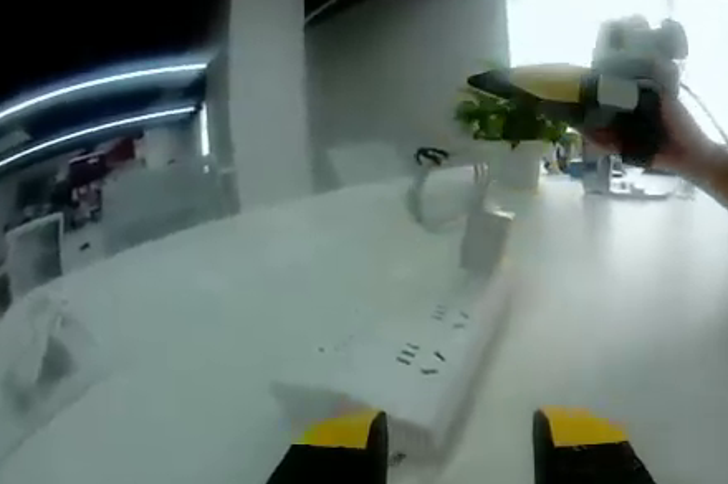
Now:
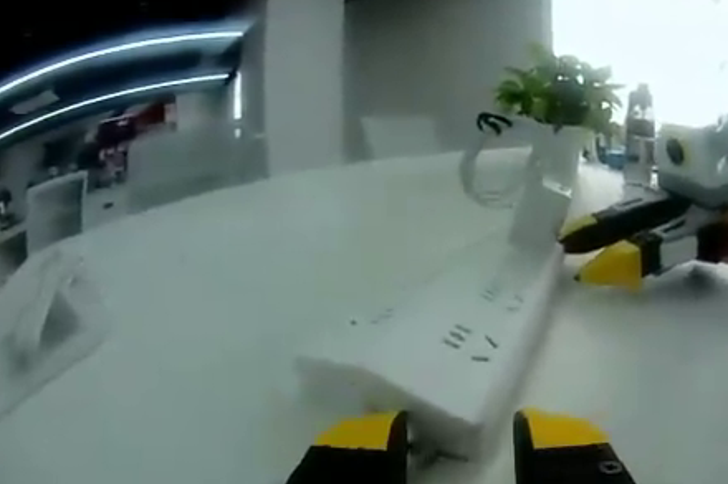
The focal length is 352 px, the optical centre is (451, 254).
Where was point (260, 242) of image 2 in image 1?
[232, 277]
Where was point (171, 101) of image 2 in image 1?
[139, 137]
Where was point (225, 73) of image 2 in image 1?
[191, 106]
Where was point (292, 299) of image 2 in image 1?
[264, 330]
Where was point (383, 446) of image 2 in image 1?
on the gripper
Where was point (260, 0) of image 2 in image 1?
[222, 32]
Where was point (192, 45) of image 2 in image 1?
[157, 79]
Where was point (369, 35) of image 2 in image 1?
[330, 62]
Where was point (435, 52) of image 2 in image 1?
[396, 74]
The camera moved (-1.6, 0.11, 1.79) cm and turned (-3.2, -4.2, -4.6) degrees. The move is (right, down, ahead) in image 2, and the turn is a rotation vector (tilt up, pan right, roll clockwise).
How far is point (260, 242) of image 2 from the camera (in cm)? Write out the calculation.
Match in image 1: (232, 277)
Lens distortion: too large to triangulate
Depth ~ 39.4 cm
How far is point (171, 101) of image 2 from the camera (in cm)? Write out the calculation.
Match in image 1: (139, 137)
Lens distortion: too large to triangulate
Depth ~ 324.5 cm
